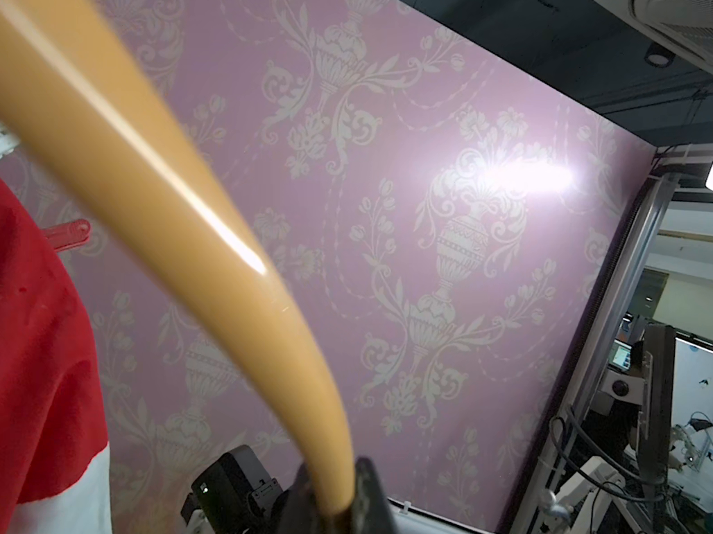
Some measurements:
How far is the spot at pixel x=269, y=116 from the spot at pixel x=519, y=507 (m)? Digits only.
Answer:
0.698
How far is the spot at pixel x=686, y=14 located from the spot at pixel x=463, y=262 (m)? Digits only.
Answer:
2.276
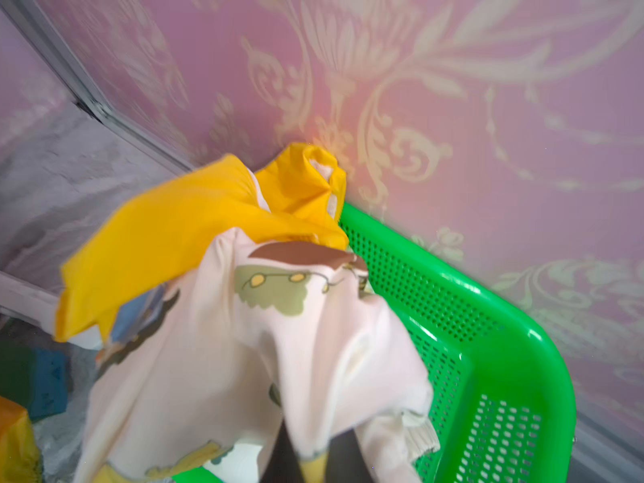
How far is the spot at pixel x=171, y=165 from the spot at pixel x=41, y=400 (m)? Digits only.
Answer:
0.309
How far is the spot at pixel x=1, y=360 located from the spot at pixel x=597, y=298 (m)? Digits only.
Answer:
0.486
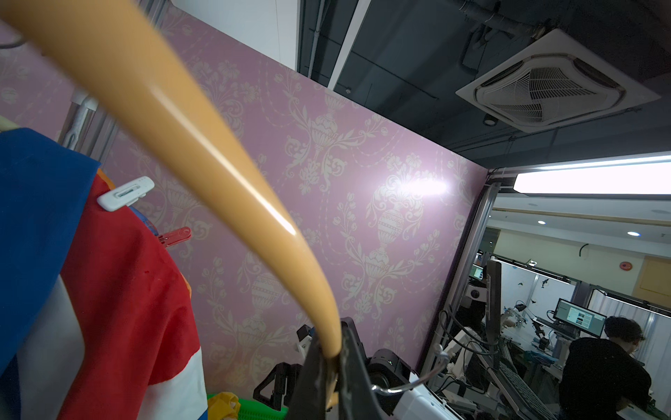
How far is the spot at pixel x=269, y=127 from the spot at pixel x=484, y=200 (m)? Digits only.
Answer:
0.672
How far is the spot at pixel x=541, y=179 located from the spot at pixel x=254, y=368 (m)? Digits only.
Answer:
0.869
